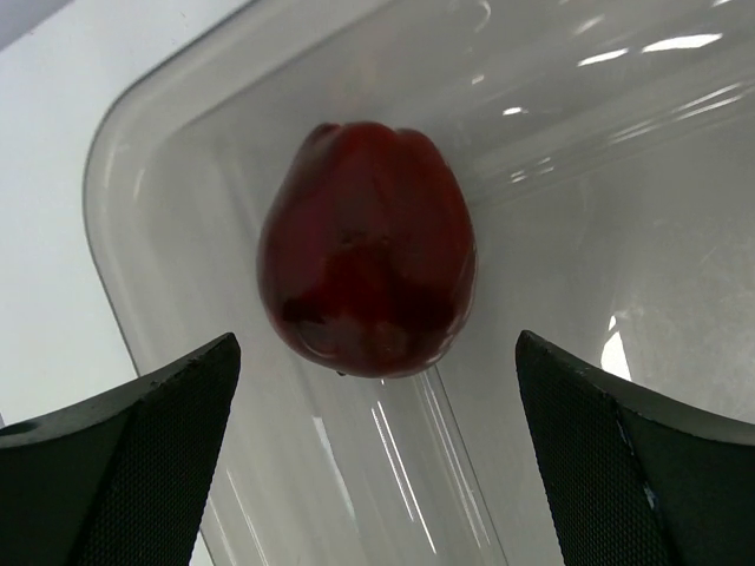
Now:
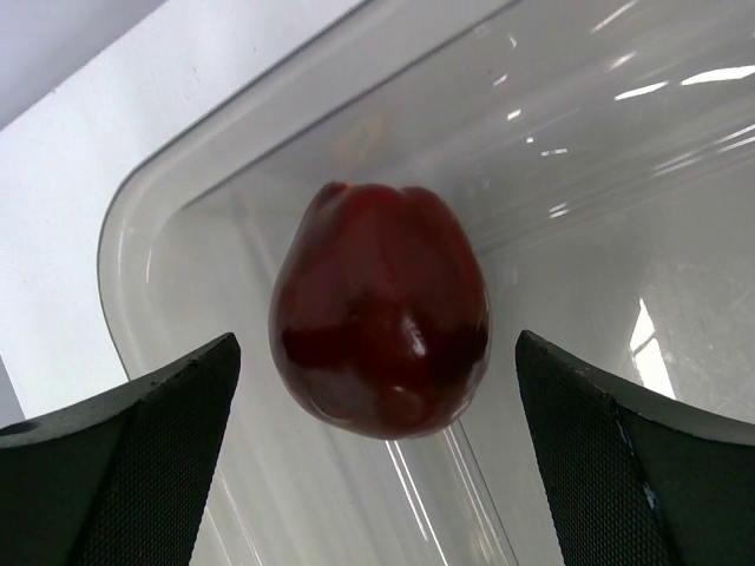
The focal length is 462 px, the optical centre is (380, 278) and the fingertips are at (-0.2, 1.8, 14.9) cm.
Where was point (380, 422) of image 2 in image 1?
[363, 359]
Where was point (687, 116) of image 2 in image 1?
[648, 81]
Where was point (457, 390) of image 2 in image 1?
[438, 335]
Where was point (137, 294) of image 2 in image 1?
[125, 223]
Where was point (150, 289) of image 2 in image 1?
[138, 217]
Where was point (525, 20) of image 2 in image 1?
out of view
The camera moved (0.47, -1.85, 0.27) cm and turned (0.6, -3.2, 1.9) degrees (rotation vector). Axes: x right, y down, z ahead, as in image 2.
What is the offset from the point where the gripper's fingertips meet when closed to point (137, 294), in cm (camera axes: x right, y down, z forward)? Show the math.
Match in image 1: (125, 223)
Lens distortion: small
Without the rotation = (125, 223) rotated by (-0.6, 3.2, -1.9) degrees = (156, 237)
Parallax in y = 237 - 294 = -57 px
Pixels from centre = 237 - 278 = -41 px
Depth = (focal length * move down - pixels from centre * move ahead) / parallax = (462 * (-1.85) - (-41) * 0.27) / (-57) = (-854.7 - (-11.07)) / (-57) = -843.63 / (-57) = 14.8 cm
Right of the camera = (x - centre x) * depth / focal length = (137 - 380) * 14.8 / 462 = -7.8 cm
Down from the camera = (y - centre y) * depth / focal length = (294 - 278) * 14.8 / 462 = 0.5 cm
Offset = (right, down, depth) - fingertips = (-7.8, 0.5, 14.8) - (-0.2, 1.8, 14.9) = (-7.6, -1.3, -0.1) cm
Between the fingers? no
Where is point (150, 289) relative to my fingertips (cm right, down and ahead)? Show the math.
Match in image 1: (138, 217)
Lens distortion: small
Without the rotation = (138, 217) rotated by (-0.6, 3.2, -1.9) degrees = (169, 231)
Parallax in y = 231 - 289 = -58 px
Pixels from centre = 231 - 278 = -47 px
Depth = (focal length * move down - pixels from centre * move ahead) / parallax = (462 * (-1.85) - (-47) * 0.27) / (-58) = (-854.7 - (-12.69)) / (-58) = -842.01 / (-58) = 14.5 cm
Right of the camera = (x - centre x) * depth / focal length = (150 - 380) * 14.5 / 462 = -7.2 cm
Down from the camera = (y - centre y) * depth / focal length = (289 - 278) * 14.5 / 462 = 0.3 cm
Offset = (right, down, depth) - fingertips = (-7.2, 0.3, 14.5) - (-0.2, 1.8, 14.9) = (-7.0, -1.5, -0.4) cm
Between the fingers? no
